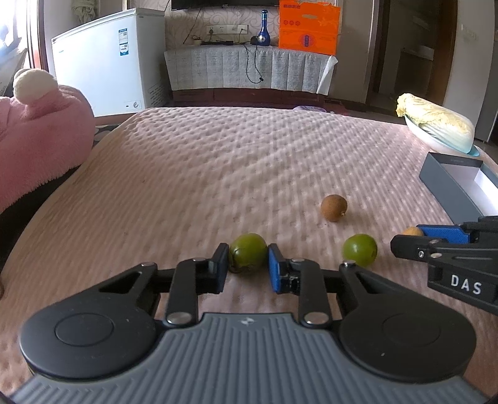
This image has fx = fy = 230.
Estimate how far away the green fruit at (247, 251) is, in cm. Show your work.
Real span: about 2.5 cm
Edges: (245, 234), (250, 271)
Apparent span = sqrt((250 - 245)^2 + (271 - 234)^2) = 37 px
Distance from the camera = focal length * real span / apparent span = 230 * 2.5 / 37 = 15.5 cm
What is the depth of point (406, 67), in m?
2.307
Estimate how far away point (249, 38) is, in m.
1.627
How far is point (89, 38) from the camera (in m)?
1.040
